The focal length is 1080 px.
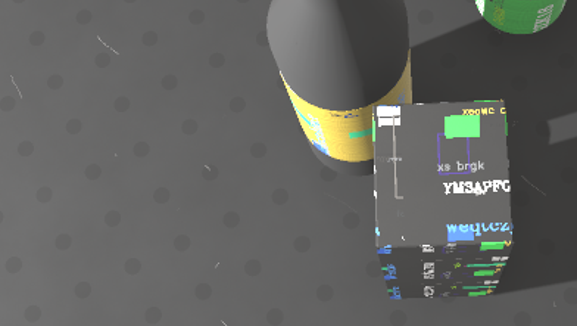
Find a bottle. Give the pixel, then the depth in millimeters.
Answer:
(337, 34), 536 millimeters

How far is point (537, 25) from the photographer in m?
0.742

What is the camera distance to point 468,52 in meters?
0.760

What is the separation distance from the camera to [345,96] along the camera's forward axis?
0.579 m

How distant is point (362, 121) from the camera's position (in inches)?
24.67

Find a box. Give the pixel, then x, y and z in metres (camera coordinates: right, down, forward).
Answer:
[442, 196], at (0.077, 0.017, 0.539)

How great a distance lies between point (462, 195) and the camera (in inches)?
21.17

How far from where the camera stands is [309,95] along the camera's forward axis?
58.9 centimetres

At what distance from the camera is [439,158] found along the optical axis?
544mm
